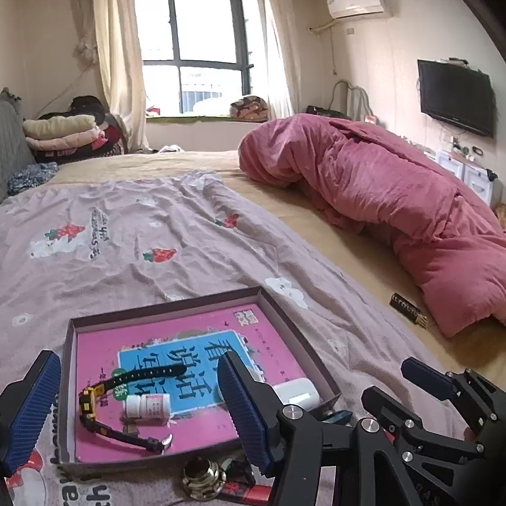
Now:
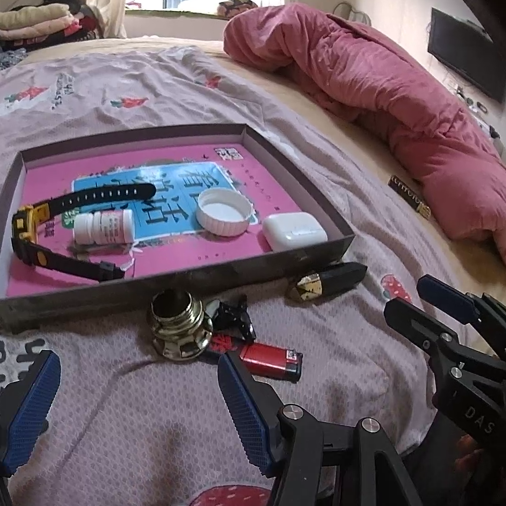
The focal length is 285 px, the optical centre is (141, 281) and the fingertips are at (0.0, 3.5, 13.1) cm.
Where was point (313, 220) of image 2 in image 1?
[310, 384]
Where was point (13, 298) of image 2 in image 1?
[85, 463]
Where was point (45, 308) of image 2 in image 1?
[107, 468]
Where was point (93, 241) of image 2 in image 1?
[139, 416]
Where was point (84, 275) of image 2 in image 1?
[135, 444]
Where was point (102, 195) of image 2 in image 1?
[145, 374]
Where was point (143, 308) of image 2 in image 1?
[177, 465]
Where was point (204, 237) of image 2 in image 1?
[223, 408]
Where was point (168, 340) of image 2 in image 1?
[194, 489]
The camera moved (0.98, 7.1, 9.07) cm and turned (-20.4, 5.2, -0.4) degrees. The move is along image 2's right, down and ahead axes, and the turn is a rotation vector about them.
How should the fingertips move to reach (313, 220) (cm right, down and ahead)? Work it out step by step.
In image 1: (310, 384)
Lens distortion: too large to triangulate
Depth by eye ≈ 22.0 cm
Right of the camera ≈ 15.7 cm
Down from the camera ≈ -5.6 cm
From the fingertips = (right, down, depth) - fingertips = (15.7, -5.6, 22.0) - (0.0, 3.5, 13.1) = (15.7, -9.1, 8.9) cm
Would closing now pinch that exact spot? no
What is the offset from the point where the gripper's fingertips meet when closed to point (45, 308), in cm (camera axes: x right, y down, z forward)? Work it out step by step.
In image 1: (107, 468)
Lens distortion: noticeable, but triangulation still works here
With the camera's turn undone = (107, 468) rotated by (20.4, -5.2, 0.4) degrees = (86, 347)
Shift in x = 86 - 45 = 41 px
Pixels from centre = 86 - 141 = -55 px
Depth = (focal length × move right - pixels from centre × move ahead) / shift = (285 × 0.98 - (-55) × 9.07) / 41 = (279.3 - (-498.85)) / 41 = 778.15 / 41 = 19.0 cm
Right of the camera ≈ -6.7 cm
Down from the camera ≈ 1.9 cm
From the fingertips = (right, down, depth) - fingertips = (-6.7, 1.9, 19.0) - (0.0, 3.5, 13.1) = (-6.7, -1.6, 5.9) cm
Would closing now pinch that exact spot? no
